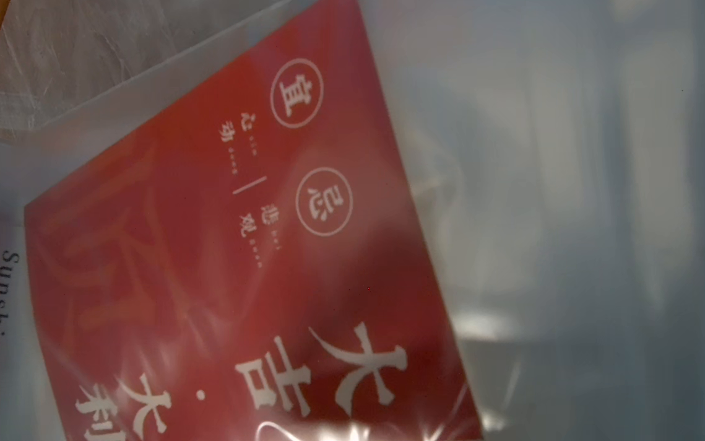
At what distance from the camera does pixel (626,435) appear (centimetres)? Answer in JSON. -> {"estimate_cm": 7.9}
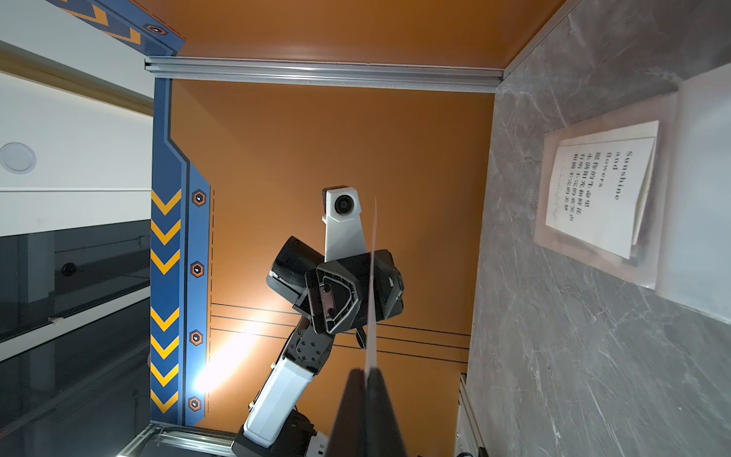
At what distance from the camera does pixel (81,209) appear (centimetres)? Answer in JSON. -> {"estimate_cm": 167.0}
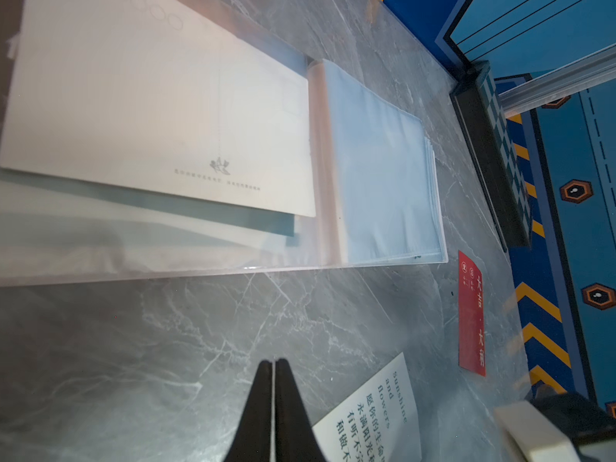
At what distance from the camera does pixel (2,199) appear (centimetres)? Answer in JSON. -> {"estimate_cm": 7.9}
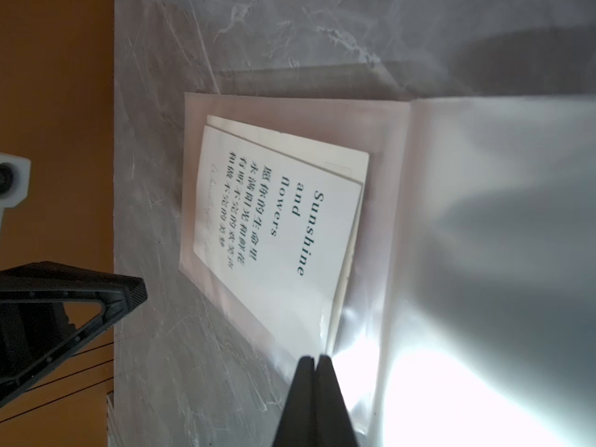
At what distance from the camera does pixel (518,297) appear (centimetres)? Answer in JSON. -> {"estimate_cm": 8.6}
